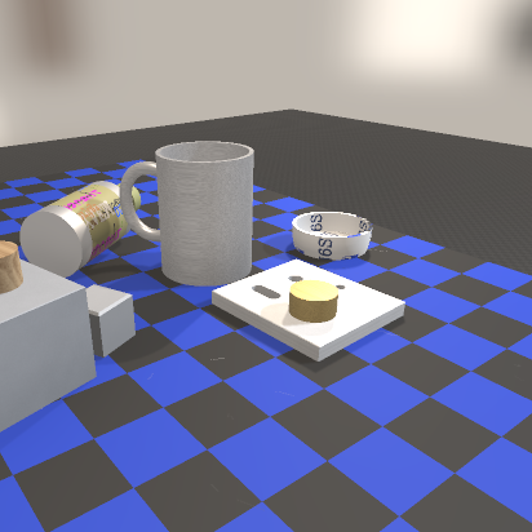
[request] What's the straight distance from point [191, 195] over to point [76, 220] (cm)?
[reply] 9.1
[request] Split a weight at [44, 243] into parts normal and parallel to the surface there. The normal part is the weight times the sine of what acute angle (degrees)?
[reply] 0
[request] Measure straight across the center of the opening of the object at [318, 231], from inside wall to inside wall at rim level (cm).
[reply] 6.1
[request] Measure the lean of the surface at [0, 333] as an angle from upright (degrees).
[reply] 0
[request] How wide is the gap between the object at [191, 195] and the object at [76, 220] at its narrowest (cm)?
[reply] 0.9
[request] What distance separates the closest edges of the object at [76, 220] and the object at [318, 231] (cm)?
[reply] 13.6
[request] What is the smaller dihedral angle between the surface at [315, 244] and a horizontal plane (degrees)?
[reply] 85
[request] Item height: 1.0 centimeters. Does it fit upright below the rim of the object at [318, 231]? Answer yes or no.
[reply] yes
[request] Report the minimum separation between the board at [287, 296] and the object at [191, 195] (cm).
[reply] 1.6
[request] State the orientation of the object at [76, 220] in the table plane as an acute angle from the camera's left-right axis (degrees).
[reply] 76
